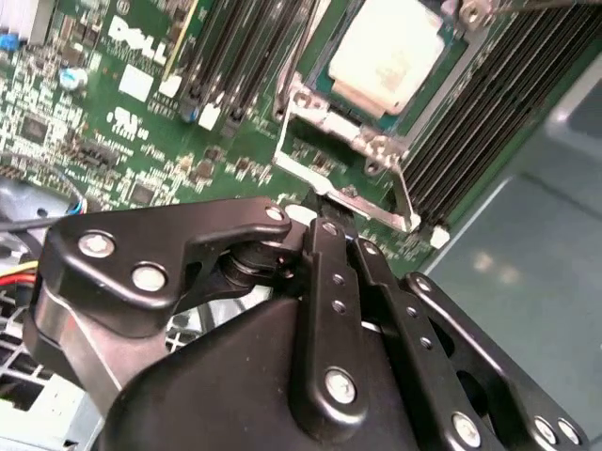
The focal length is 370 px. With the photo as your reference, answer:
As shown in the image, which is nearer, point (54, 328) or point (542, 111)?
point (54, 328)

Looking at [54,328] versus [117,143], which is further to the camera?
[117,143]

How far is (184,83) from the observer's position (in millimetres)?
166

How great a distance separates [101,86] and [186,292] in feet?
0.426

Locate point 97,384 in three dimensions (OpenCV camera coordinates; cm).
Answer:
(-3.6, 2.9, 6.6)

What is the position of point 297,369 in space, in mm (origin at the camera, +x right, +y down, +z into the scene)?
(0, 27, 68)

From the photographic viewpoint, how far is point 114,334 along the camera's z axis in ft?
0.227

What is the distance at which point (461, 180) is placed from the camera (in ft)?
0.667

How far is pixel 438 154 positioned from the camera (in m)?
0.196

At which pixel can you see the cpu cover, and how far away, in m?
[329, 117], 0.180 m

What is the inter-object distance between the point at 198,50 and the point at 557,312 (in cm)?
18.5

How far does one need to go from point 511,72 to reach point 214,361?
0.628 feet

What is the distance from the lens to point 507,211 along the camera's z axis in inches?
7.47

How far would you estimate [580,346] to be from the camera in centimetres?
13.1

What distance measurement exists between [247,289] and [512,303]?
12.1 centimetres

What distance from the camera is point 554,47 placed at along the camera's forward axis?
0.577ft

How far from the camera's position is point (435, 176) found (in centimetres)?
19.9

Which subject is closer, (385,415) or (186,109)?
(385,415)
